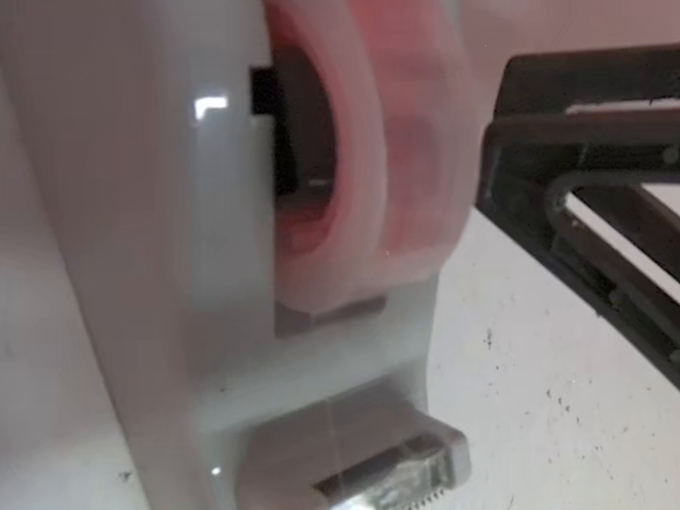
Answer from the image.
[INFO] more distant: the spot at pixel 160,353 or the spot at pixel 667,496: The spot at pixel 667,496
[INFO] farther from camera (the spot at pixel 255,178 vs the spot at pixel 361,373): The spot at pixel 361,373
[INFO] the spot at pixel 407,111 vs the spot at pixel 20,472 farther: The spot at pixel 20,472
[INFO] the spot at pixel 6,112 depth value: 5.1 inches
